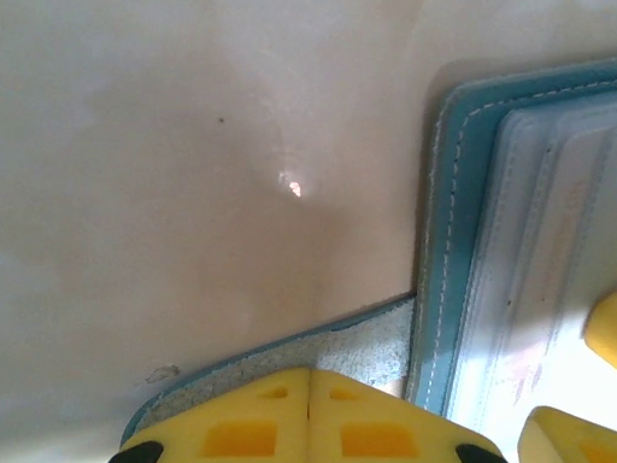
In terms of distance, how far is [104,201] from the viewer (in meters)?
0.061

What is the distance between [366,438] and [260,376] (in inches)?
0.96

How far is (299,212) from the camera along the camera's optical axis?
74 mm

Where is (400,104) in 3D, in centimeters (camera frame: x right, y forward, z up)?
(1.4, 7.1, 1.9)

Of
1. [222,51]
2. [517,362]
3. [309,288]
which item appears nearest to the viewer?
[222,51]

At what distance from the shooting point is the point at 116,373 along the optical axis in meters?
0.076

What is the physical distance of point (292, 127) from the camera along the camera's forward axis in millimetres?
66

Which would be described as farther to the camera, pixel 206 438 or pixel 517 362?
pixel 517 362

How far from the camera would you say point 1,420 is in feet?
0.238

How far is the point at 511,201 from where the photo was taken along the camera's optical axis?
0.080 m

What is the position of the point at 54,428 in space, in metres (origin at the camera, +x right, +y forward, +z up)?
(-0.041, 0.077, -0.032)

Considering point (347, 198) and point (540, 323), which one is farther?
point (540, 323)

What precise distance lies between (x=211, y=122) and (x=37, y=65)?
0.067ft

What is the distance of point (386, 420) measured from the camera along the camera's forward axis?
0.072m

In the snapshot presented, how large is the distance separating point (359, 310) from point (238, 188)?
37mm

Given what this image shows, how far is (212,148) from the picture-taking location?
6.3cm

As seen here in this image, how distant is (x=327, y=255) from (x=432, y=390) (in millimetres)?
43

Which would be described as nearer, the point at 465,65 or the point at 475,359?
the point at 465,65

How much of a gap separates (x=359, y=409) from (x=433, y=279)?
0.027 m

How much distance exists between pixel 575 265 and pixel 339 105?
62mm

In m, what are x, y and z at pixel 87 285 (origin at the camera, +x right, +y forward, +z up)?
(-0.031, 0.067, -0.008)

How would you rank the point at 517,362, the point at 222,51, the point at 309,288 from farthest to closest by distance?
the point at 517,362 > the point at 309,288 > the point at 222,51

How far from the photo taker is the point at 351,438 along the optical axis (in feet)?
0.237
